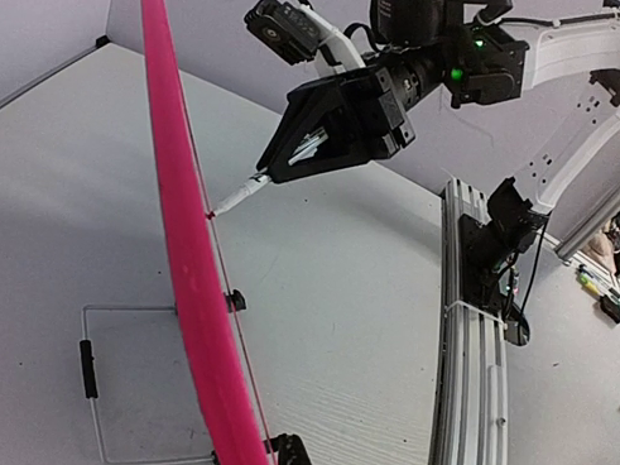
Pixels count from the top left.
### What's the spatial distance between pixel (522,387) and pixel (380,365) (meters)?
Looks like 0.236 m.

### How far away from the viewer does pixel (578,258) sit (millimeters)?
It's about 861 mm away.

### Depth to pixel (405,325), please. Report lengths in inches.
It's roughly 21.2 in from the lens.

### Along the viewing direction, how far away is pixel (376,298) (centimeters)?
It's about 54.8 cm away.

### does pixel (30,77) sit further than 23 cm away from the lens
Yes

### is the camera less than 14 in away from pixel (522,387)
No

